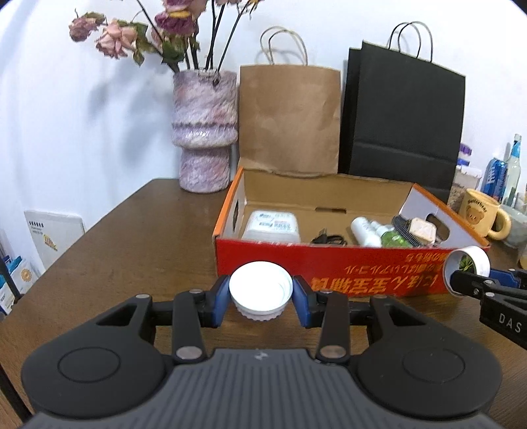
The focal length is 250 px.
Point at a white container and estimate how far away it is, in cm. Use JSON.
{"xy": [272, 226], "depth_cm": 28.1}
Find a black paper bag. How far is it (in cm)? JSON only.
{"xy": [405, 119], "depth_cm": 38.5}
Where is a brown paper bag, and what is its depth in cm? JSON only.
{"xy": [290, 119], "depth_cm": 45.3}
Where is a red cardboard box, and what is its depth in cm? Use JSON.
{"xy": [329, 267], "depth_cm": 21.5}
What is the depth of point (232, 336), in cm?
19.8
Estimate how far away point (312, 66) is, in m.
0.411
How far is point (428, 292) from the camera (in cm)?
23.8
